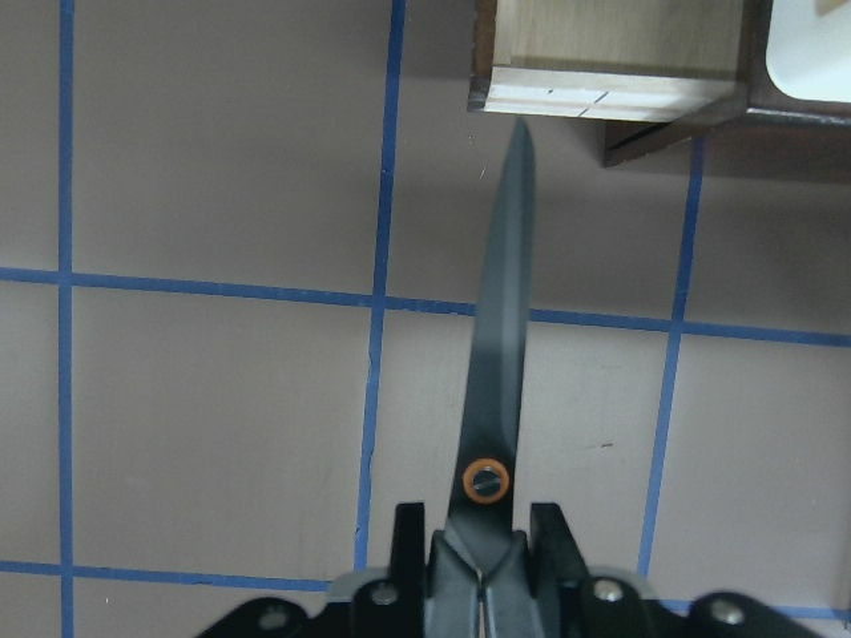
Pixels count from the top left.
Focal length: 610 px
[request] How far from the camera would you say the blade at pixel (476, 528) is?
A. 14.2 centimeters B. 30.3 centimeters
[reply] A. 14.2 centimeters
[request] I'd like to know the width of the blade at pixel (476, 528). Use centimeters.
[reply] 1.2 centimeters
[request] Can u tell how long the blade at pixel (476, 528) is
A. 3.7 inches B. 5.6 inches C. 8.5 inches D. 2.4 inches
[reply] A. 3.7 inches
